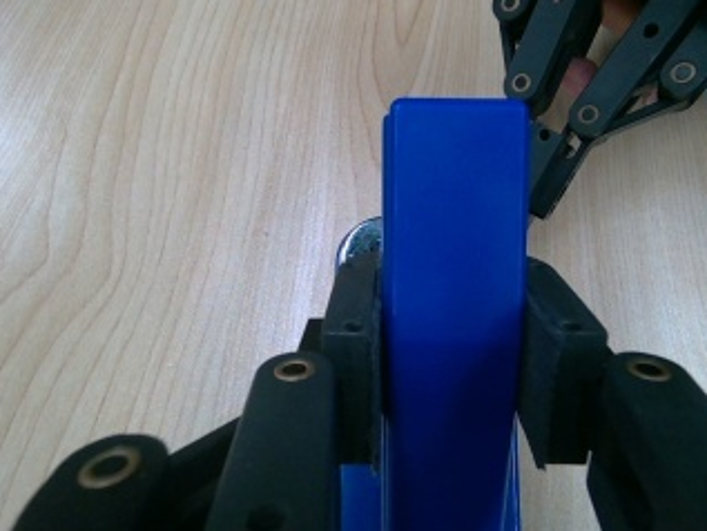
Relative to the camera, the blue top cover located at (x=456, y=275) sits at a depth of sixty-nine millimetres.
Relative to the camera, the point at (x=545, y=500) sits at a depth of one hundred thirty-eight millimetres.
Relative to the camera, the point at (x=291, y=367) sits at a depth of sixty-six millimetres.
